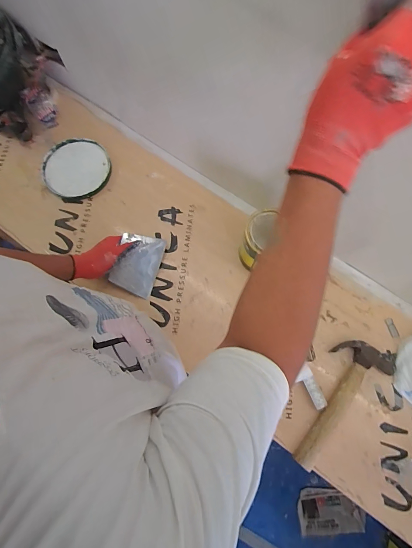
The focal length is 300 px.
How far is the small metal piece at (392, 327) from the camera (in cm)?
67.0
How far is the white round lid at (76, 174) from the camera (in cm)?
76.9
